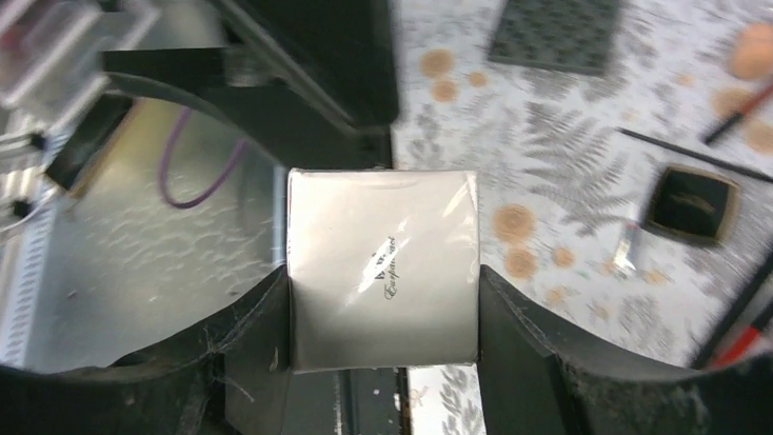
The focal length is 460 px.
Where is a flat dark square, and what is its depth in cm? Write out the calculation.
Pixel: (558, 20)
Opposite edges: (502, 11), (617, 26)
Size in the image = sqrt((617 - 502)^2 + (26 - 11)^2) = 116 px
True size: about 12.4 cm
Depth = focal length * true size / size in the image = 460 * 12.4 / 116 = 49.2 cm
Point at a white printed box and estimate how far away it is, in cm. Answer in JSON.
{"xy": [383, 265], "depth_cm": 12.8}
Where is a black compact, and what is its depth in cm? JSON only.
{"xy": [688, 204], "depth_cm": 39.5}
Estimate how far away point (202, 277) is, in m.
0.516
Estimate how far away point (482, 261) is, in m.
0.445
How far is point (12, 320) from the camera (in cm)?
57.1
